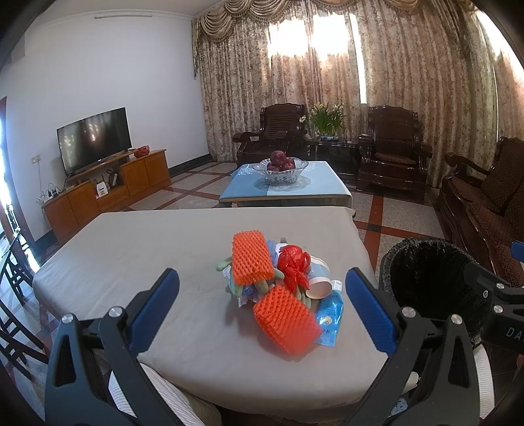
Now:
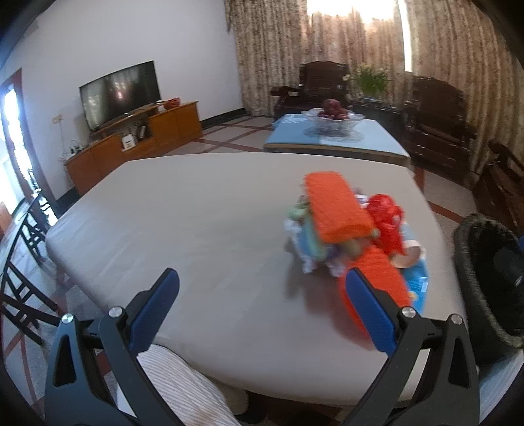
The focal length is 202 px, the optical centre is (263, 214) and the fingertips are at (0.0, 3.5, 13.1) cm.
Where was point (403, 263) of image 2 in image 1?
[319, 295]
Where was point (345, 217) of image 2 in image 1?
[251, 267]
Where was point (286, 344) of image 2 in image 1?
[225, 357]
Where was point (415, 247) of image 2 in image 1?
[322, 282]
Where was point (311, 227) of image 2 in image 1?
[234, 274]
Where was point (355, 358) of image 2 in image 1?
[277, 367]
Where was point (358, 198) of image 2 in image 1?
[280, 247]
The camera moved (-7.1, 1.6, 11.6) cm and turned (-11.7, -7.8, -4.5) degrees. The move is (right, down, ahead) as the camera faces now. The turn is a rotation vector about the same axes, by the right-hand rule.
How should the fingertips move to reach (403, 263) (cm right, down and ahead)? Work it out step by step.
Same point in image 1: (319, 295)
Lens distortion: too large to triangulate
Estimated depth: about 24.7 cm
Right of the camera: about 21.4 cm
Down from the camera: about 7.5 cm
From the fingertips = (right, down, depth) - fingertips = (21.4, 7.5, 24.7) - (0.0, 3.5, 13.1) = (21.4, 4.0, 11.6) cm
If I closed now, would that point be between the fingertips? no
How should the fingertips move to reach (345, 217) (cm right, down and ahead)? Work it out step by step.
Same point in image 1: (251, 267)
Lens distortion: too large to triangulate
Estimated depth: about 21.4 cm
Right of the camera: about 9.2 cm
Down from the camera: about 0.3 cm
From the fingertips = (right, down, depth) - fingertips = (9.2, 0.3, 21.4) - (0.0, 3.5, 13.1) = (9.2, -3.2, 8.3) cm
If I closed now, would that point be between the fingertips? no
